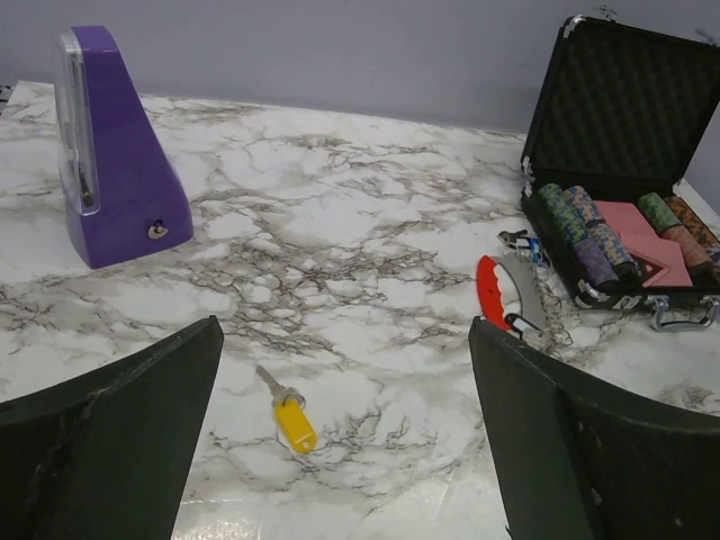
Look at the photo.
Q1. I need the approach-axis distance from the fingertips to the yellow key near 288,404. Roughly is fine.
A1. About 8 cm.

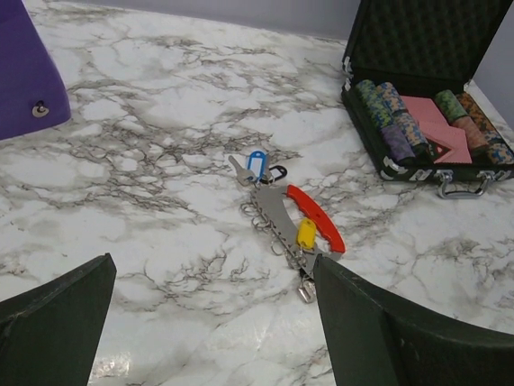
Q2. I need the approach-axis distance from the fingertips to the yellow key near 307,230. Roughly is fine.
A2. About 20 cm.

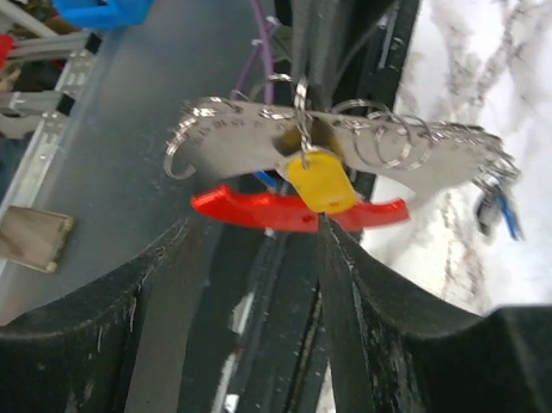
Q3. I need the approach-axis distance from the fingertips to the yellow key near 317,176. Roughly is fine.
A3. About 4 cm.

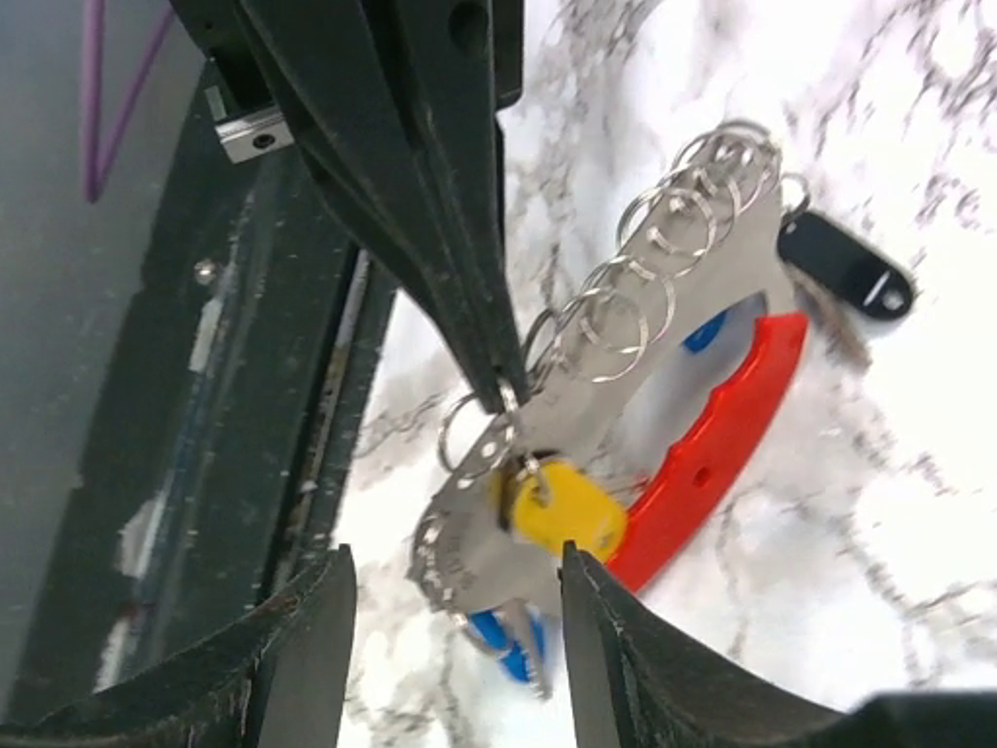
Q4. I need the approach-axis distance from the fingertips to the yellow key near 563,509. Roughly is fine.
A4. About 4 cm.

